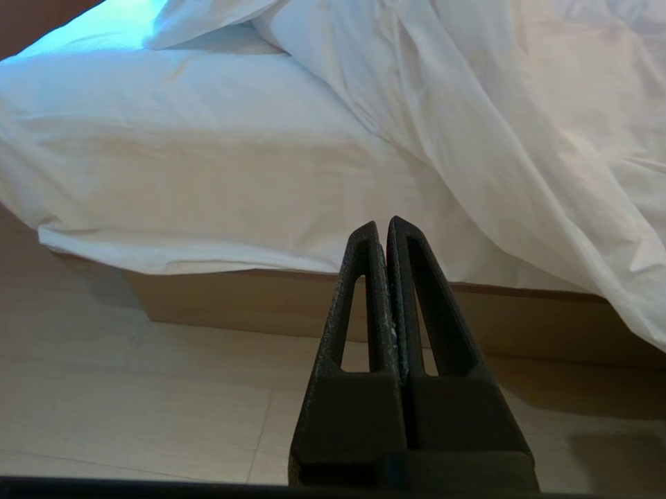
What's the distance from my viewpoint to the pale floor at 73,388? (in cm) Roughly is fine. About 97 centimetres
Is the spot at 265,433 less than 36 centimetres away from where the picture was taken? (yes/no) No
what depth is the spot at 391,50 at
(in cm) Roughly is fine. About 54 centimetres
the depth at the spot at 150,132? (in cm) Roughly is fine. About 66 centimetres
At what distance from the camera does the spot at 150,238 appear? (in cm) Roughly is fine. About 77 centimetres
